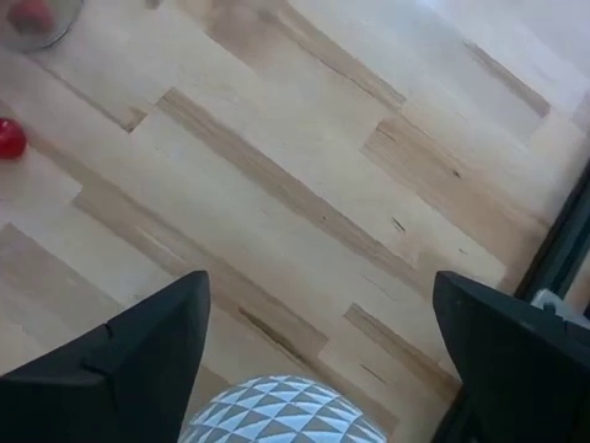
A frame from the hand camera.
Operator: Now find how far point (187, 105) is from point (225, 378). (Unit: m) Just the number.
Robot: 0.179
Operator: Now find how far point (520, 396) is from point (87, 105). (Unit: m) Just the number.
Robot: 0.276
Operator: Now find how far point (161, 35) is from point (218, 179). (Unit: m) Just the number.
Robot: 0.107
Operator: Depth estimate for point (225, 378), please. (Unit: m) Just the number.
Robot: 0.250
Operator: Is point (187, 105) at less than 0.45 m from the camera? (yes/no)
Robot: yes
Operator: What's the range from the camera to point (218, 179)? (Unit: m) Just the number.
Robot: 0.265
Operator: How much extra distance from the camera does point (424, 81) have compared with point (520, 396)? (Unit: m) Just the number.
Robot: 0.225
